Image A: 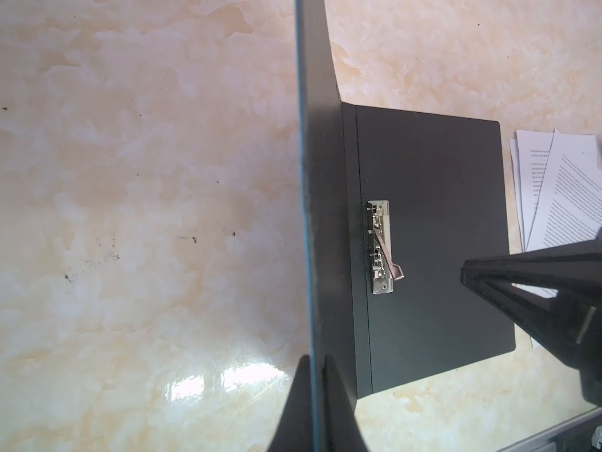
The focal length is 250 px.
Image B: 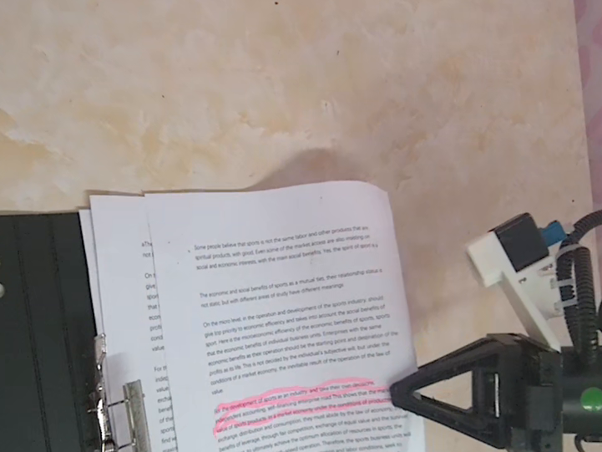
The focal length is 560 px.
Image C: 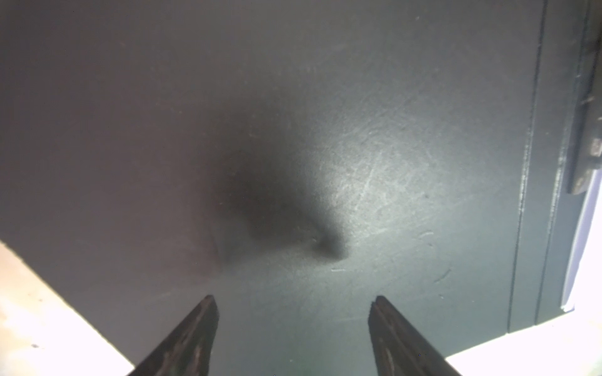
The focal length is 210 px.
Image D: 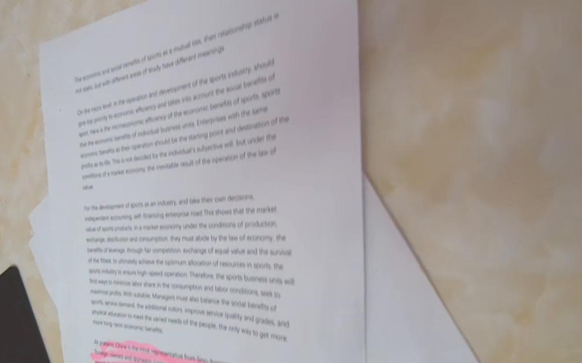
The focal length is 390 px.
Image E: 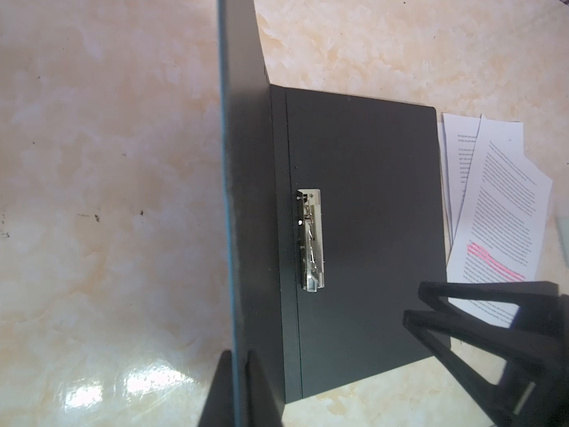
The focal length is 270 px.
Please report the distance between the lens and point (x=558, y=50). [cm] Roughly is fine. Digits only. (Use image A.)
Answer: 40
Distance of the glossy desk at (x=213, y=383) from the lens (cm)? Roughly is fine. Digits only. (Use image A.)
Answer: 24
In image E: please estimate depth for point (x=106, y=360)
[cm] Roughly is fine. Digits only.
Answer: 20
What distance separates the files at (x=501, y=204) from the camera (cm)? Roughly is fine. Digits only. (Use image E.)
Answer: 50
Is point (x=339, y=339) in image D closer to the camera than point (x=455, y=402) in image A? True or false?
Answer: true
